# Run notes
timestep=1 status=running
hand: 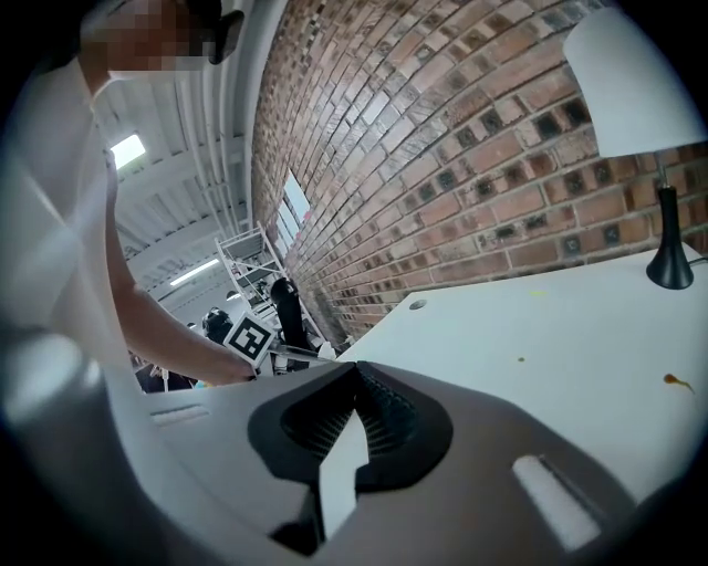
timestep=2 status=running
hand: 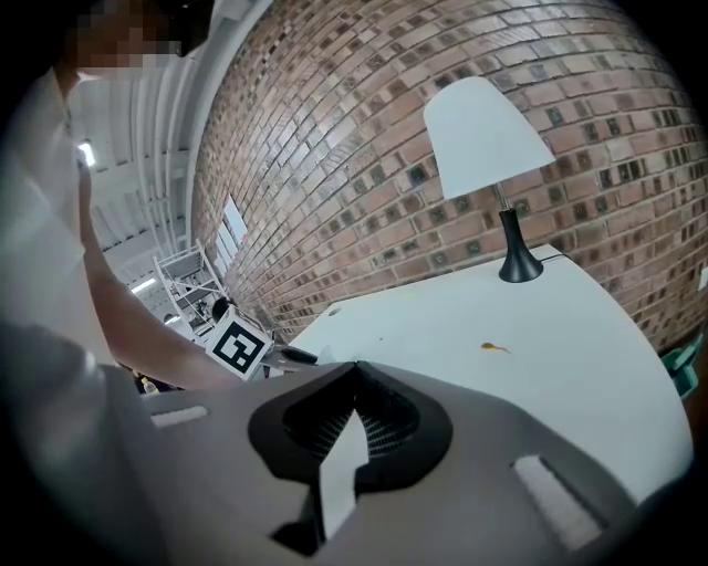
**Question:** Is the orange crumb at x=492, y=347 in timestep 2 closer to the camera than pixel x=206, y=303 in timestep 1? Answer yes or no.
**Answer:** yes

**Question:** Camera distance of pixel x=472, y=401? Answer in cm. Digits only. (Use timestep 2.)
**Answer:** 5

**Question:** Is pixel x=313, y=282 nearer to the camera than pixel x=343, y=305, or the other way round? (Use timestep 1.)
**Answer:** pixel x=343, y=305

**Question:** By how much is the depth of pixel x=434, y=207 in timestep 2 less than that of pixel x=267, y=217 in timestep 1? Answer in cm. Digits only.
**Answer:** 128

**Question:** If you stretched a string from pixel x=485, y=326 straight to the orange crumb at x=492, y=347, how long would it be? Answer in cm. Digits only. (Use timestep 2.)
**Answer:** 5

